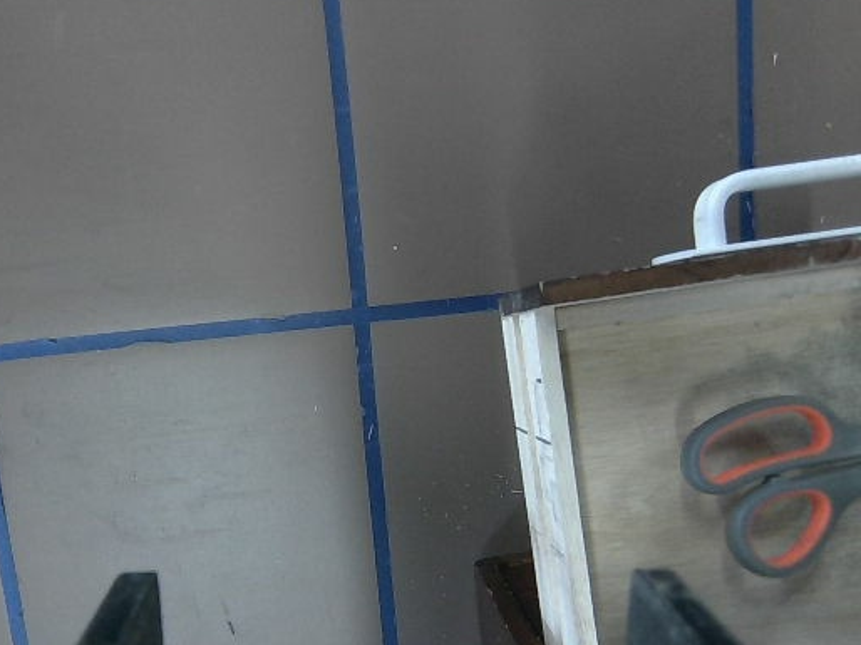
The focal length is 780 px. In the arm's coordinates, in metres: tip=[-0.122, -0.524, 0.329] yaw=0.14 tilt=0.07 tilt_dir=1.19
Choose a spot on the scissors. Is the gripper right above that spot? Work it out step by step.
Scissors: at (799, 449)
Going straight down, the gripper lands at: (350, 374)
Gap right in the image ≈ 0.211 m
Gap up in the image ≈ -0.024 m
Image right, in the arm's axes = (cos(yaw), sin(yaw)) = (cos(0.14), sin(0.14)) = (0.990, 0.140)
Image up, in the arm's axes = (-sin(yaw), cos(yaw)) = (-0.140, 0.990)
Move = gap right · image right + gap up · image up = 0.211 · (0.990, 0.140) + (-0.024) · (-0.140, 0.990) = (0.212, 0.006) m
New position = tip + move = (-0.122, -0.524) + (0.212, 0.006) = (0.090, -0.518) m
Length of the move = √(0.212² + 0.006²) = 0.212 m
Lined up (within 0.02 m)? 0.212 ≥ 0.02, so no
